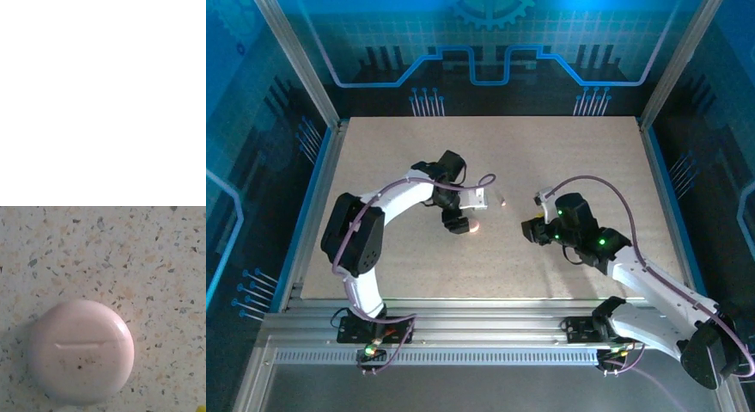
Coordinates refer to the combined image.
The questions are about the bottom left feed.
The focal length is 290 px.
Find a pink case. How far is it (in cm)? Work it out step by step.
Location: (80, 352)
Edges: (27, 344), (133, 358)
Apparent size = sqrt((133 - 27)^2 + (358 - 344)^2) = 107 px
Physical size ≈ 4.8 cm
Distance from the camera = focal length * physical size / apparent size = 290 * 4.8 / 107 = 13.0 cm
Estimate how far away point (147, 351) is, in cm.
14.7
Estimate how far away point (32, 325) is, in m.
0.146
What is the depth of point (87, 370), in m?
0.126
